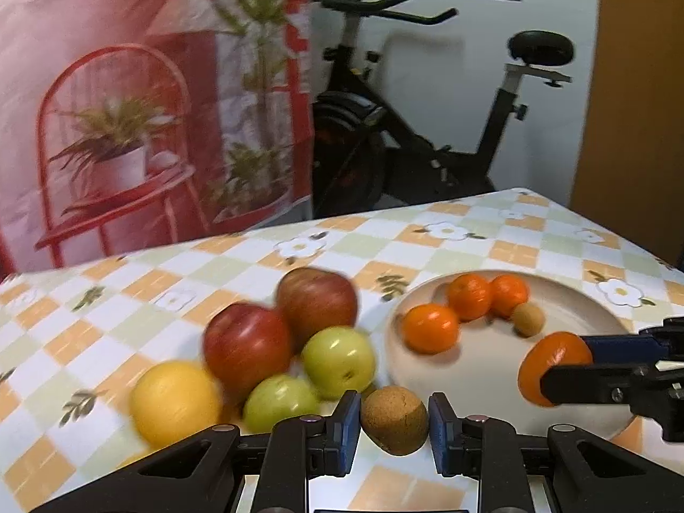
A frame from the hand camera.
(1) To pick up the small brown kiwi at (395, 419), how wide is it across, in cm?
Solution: That'd be about 2.9 centimetres.
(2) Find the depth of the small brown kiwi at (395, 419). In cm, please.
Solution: About 14.5 centimetres.
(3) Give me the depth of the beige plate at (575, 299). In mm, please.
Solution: 327 millimetres, roughly.
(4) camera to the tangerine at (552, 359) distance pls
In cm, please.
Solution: Its depth is about 18.3 centimetres.
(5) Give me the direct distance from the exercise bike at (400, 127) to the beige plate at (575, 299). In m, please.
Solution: Around 1.100 metres, point to point.
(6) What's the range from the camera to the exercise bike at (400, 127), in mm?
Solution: Maybe 1242 millimetres.
